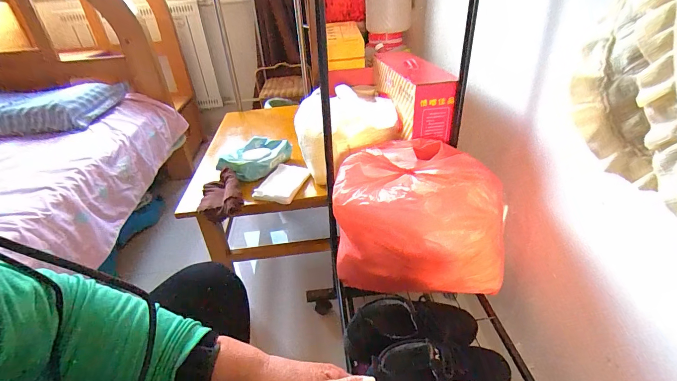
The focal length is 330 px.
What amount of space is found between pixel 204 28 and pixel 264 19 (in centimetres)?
42.3

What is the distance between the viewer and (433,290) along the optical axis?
66.6 cm

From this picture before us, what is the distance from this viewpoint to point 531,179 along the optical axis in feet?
2.25

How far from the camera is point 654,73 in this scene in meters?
0.28

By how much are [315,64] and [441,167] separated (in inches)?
52.50

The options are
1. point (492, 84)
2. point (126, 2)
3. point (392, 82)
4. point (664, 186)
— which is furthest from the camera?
point (126, 2)

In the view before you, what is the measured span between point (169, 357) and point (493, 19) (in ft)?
3.38

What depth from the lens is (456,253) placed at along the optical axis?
582mm

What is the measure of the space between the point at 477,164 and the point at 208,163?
3.050ft

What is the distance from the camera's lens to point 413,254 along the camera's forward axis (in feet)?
1.95

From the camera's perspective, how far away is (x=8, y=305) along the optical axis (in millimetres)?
247

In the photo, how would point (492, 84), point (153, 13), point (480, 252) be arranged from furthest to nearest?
point (153, 13)
point (492, 84)
point (480, 252)

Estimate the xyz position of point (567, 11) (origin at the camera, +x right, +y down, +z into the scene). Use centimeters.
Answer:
(36.1, -28.1, 51.5)

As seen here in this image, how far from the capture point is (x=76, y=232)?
85.9 centimetres

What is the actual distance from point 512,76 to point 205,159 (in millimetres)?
1085

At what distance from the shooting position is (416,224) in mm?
551

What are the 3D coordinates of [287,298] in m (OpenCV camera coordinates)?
(-0.151, 0.317, 0.963)

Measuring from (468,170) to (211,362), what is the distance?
52.7 centimetres

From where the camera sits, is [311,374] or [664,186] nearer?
[664,186]

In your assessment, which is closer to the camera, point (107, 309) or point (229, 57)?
point (107, 309)

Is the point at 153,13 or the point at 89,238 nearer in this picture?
the point at 89,238

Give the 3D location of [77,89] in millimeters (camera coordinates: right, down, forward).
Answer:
(-1079, -417, 1354)

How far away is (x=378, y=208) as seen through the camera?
0.57m
